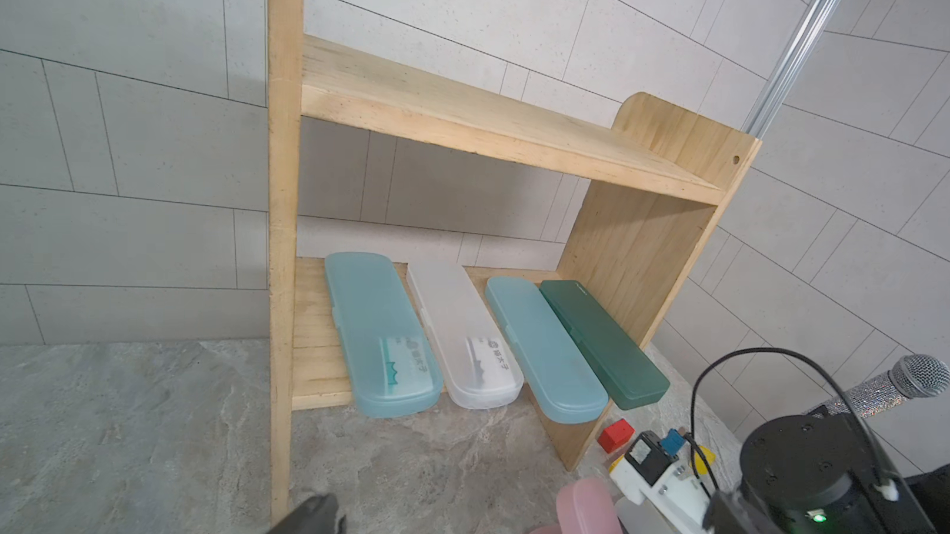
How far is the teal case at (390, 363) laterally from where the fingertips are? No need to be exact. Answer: 11 centimeters to the left
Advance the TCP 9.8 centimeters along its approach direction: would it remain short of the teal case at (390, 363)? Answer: Yes
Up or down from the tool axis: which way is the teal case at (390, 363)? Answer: Down
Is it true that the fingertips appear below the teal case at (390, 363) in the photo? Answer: Yes
